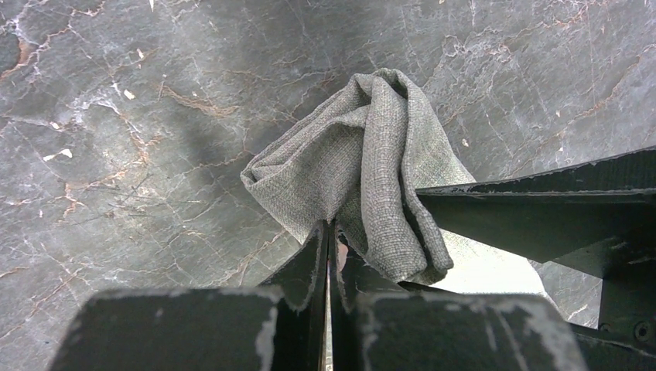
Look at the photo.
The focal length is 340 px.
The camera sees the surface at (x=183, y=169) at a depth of 5.5 inches.
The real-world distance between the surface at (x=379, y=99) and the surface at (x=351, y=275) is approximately 2.9 inches.
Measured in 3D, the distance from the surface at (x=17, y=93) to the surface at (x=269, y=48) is 3.6 inches.
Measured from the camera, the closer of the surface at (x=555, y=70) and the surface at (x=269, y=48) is the surface at (x=269, y=48).
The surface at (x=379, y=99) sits 5.2 inches from the camera.
